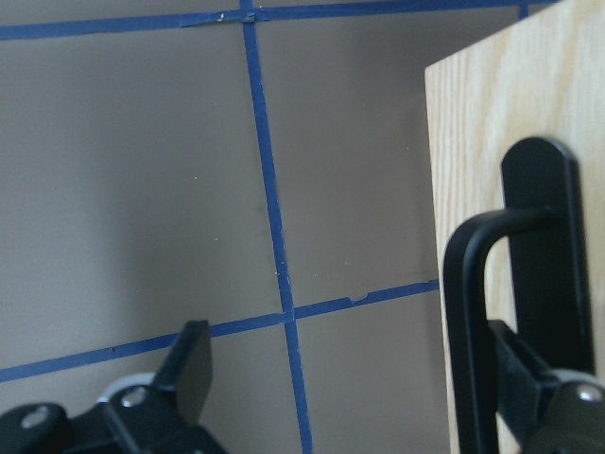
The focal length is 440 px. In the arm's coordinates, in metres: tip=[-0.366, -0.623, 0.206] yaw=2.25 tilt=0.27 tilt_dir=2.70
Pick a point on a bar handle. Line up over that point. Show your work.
Bar handle: at (468, 323)
Where the gripper would land: (270, 252)
Error right in the picture ~ 0.033 m
Error up in the picture ~ 0.009 m (measured parallel to the ground, though from here the point appears below the landing spot)
Picture right, in the arm's axes = (cos(yaw), sin(yaw)) = (cos(2.25), sin(2.25)) = (-0.628, 0.778)
Picture up, in the arm's axes = (-sin(yaw), cos(yaw)) = (-0.778, -0.628)
Move = error right * picture right + error up * picture up = 0.033 * (-0.628, 0.778) + 0.009 * (-0.778, -0.628) = (-0.028, 0.020) m
Goal = tip + move = (-0.366, -0.623) + (-0.028, 0.020) = (-0.394, -0.603) m
Distance to move = sqrt((-0.028)**2 + 0.020**2) = 0.034 m
Lined up before the move (within 0.02 m)? 0.034 >= 0.02, so no
